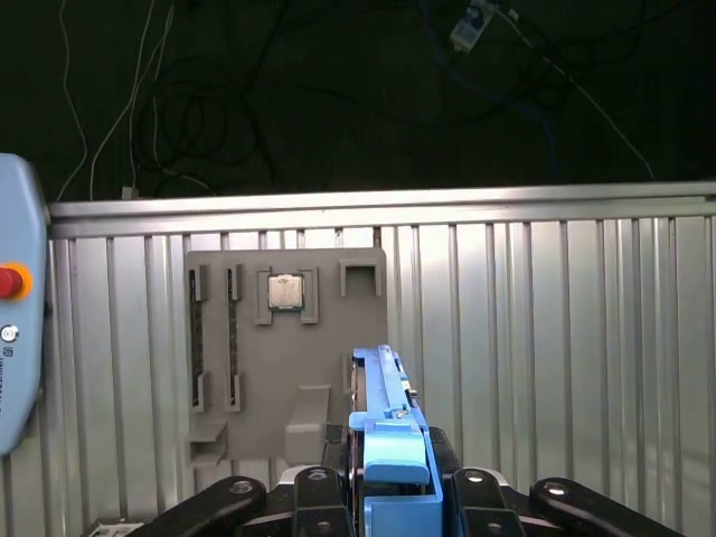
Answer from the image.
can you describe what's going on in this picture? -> a gripper with black fingers is holding a bright blue part over a ribbed metal surface. a grey fixture with slots and a small shiny square piece lies on the surface, and part of a light blue device with a red button shows at the left edge. the area beyond the surface is dark, with loose cables around.
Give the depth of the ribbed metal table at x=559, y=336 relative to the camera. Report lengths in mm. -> 470
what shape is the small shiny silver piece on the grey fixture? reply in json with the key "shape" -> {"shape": "square"}
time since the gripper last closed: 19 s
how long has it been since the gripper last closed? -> it's been 19 seconds since the gripper last closed.
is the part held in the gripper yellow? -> no, it's blue.
